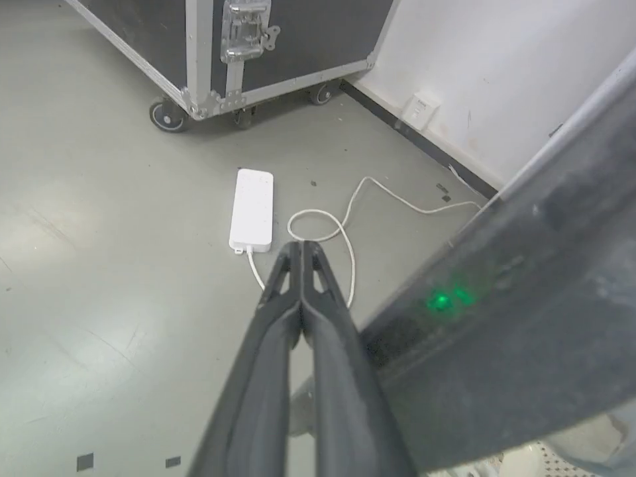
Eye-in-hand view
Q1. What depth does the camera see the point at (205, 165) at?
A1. 86.9 cm or so.

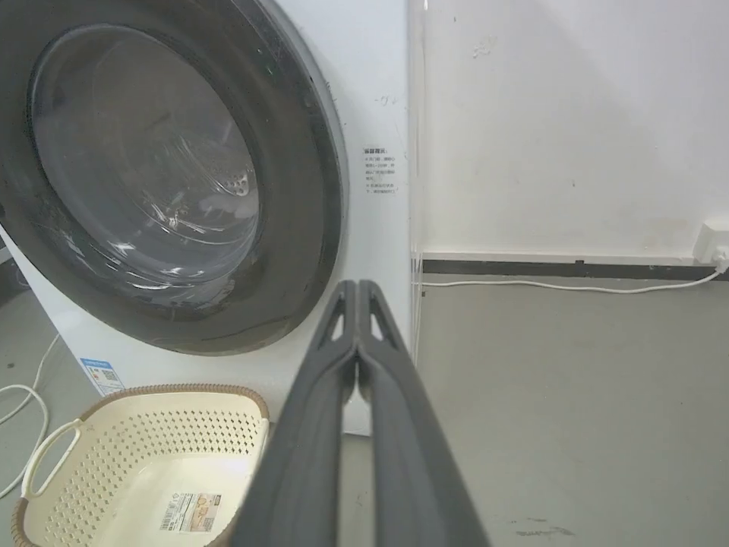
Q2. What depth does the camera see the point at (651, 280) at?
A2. 93.8 cm or so.

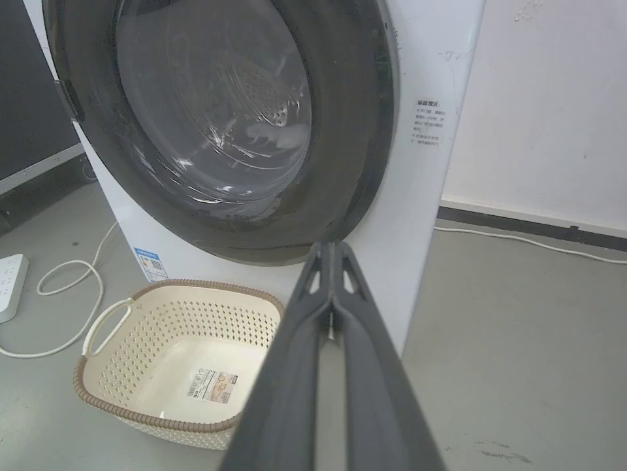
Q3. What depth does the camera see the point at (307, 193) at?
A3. 39.5 cm or so.

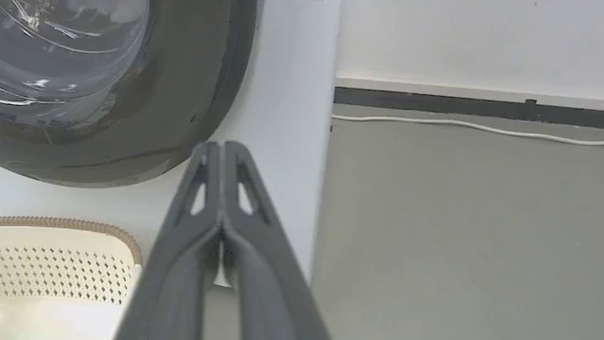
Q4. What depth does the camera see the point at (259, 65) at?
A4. 39.7 cm or so.

